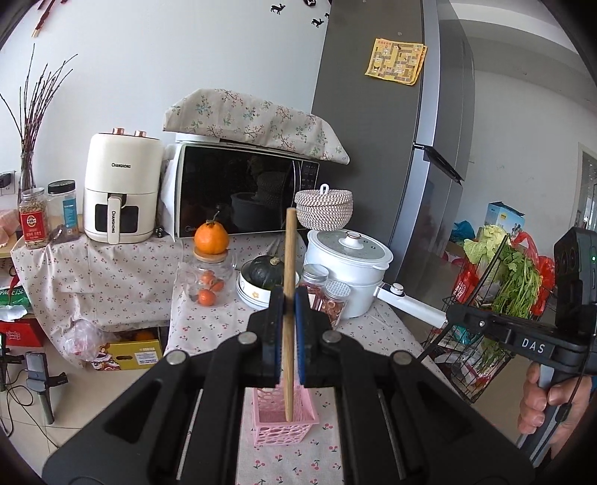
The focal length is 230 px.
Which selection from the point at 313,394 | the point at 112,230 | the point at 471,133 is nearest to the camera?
the point at 313,394

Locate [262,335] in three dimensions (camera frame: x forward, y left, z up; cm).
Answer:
(8.1, 1.0, -3.8)

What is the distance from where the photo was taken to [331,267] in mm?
513

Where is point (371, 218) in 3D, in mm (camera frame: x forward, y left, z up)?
(801, -305, 60)

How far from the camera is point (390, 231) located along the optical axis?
744mm

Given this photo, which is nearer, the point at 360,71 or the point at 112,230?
the point at 112,230

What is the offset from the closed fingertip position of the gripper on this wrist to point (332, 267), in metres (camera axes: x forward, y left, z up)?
(0.381, -0.100, -0.039)

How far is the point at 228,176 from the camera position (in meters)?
0.58

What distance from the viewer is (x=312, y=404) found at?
23.0 cm

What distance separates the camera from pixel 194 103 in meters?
0.42

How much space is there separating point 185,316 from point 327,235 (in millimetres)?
412

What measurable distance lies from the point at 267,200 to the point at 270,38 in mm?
766

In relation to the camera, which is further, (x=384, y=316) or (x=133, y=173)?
(x=384, y=316)

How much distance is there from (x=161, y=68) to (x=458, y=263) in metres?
3.07

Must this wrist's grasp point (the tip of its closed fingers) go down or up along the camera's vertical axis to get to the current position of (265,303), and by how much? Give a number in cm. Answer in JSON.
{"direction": "down", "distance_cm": 12.2}

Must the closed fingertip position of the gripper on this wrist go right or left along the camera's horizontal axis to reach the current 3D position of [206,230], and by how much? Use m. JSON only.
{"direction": "left", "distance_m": 0.180}

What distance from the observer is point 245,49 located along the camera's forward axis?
2.330ft

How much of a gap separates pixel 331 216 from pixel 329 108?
1.974 feet

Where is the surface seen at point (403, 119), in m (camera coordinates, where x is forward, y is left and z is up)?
(0.648, -0.399, 0.400)

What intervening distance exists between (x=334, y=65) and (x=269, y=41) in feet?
1.05

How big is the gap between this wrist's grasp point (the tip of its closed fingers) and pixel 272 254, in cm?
68.3

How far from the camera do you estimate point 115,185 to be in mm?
441

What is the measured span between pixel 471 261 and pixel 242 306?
1.907 feet

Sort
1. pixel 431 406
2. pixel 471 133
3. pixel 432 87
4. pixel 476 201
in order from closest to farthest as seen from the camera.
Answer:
pixel 431 406 < pixel 432 87 < pixel 471 133 < pixel 476 201

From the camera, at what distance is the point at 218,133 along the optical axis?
1.564 feet

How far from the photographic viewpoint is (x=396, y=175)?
0.70 metres

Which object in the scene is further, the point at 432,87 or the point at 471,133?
the point at 471,133
